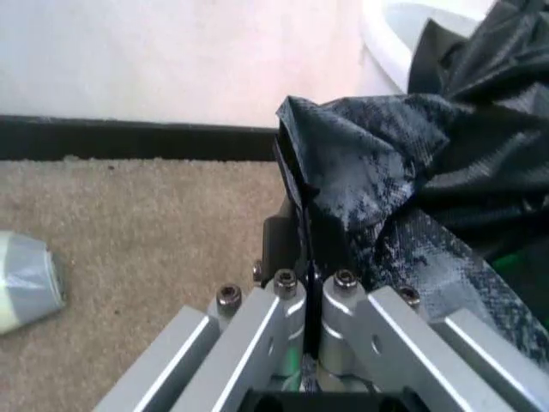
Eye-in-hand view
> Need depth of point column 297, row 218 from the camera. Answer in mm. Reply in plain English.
The distance between the lens and point column 297, row 218 is 125 millimeters.
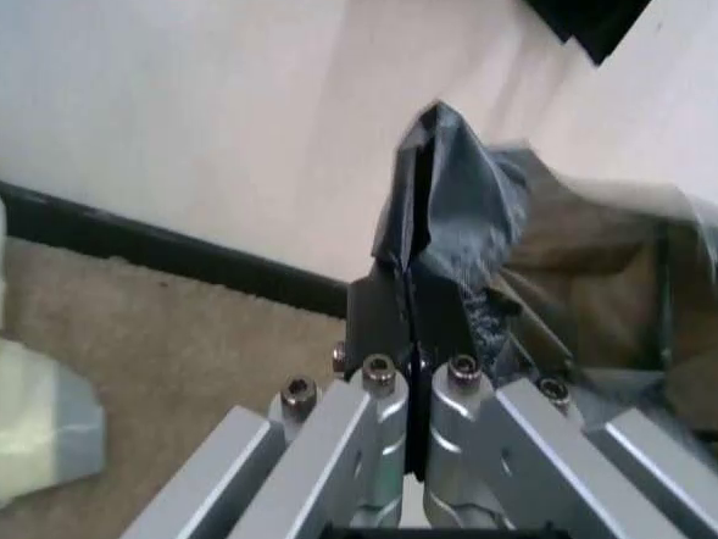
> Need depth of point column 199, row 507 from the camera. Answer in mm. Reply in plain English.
The distance between the lens and point column 199, row 507 is 64 millimeters.
